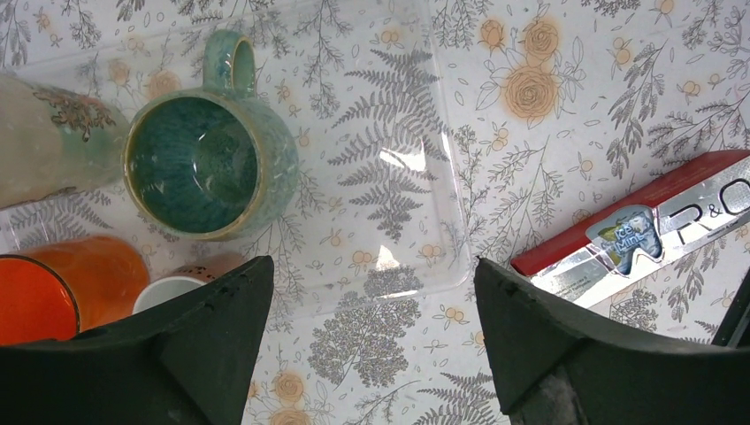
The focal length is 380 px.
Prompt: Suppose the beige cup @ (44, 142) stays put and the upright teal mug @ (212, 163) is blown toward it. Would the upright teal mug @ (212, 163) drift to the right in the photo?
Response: No

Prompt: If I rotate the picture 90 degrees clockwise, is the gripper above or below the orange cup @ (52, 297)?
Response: Below

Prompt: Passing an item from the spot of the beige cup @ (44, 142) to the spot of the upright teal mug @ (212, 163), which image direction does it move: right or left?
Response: Right

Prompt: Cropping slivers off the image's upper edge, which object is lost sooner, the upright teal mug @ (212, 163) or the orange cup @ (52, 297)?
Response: The upright teal mug

